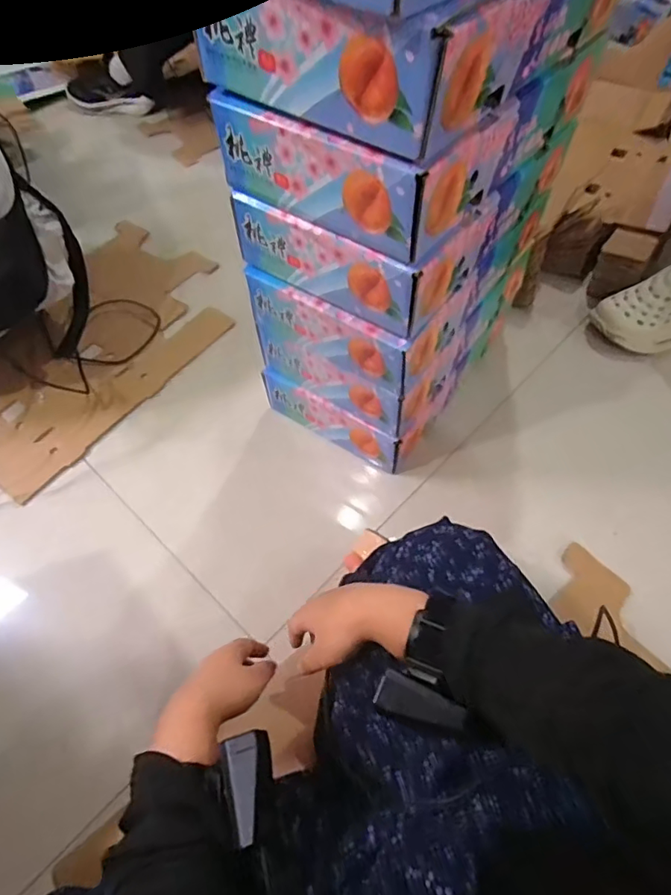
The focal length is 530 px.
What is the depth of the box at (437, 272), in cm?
66.9
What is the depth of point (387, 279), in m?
0.698
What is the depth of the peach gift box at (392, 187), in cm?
57.3
